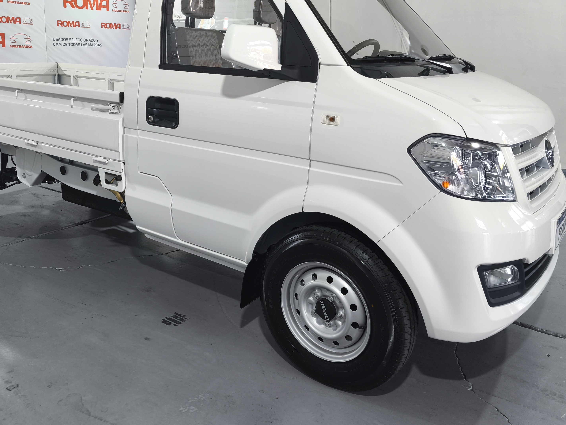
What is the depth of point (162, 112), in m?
2.433
